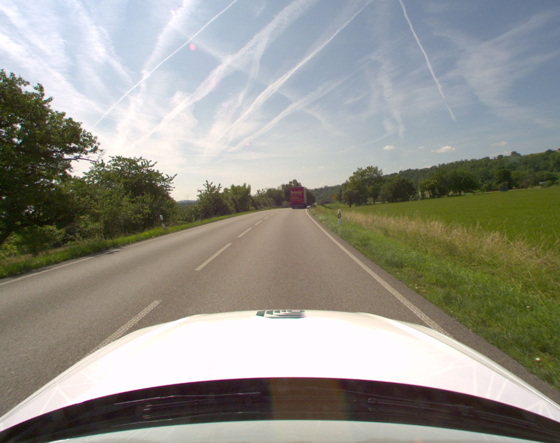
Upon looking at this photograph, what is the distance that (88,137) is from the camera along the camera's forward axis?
1169 centimetres

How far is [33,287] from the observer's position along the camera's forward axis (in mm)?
5535

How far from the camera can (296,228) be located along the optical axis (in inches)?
618

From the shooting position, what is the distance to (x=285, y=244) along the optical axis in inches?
401

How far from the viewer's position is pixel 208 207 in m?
37.4

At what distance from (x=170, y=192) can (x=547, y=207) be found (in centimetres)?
3483

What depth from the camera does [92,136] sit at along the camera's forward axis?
12056 millimetres

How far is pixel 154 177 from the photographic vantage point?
31.4 m

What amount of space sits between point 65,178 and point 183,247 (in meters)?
10.8

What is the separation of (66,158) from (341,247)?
1129cm

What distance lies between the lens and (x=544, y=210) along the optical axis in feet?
60.4

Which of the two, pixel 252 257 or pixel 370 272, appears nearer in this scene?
pixel 370 272

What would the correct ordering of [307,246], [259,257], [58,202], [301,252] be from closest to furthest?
1. [259,257]
2. [301,252]
3. [307,246]
4. [58,202]

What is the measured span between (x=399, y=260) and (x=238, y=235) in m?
7.44

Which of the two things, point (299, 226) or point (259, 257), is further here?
point (299, 226)

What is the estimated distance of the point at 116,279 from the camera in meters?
5.96

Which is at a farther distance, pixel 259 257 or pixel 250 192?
pixel 250 192

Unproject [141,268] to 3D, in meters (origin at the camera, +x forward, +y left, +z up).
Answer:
(6.80, 3.15, -1.04)

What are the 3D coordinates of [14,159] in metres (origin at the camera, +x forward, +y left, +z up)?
(10.24, 9.41, 2.15)

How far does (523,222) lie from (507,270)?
11649 millimetres

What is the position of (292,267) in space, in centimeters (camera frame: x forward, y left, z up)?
(675, -27, -100)

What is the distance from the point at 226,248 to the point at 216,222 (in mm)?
14322

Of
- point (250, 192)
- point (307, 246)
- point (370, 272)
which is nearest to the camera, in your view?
point (370, 272)
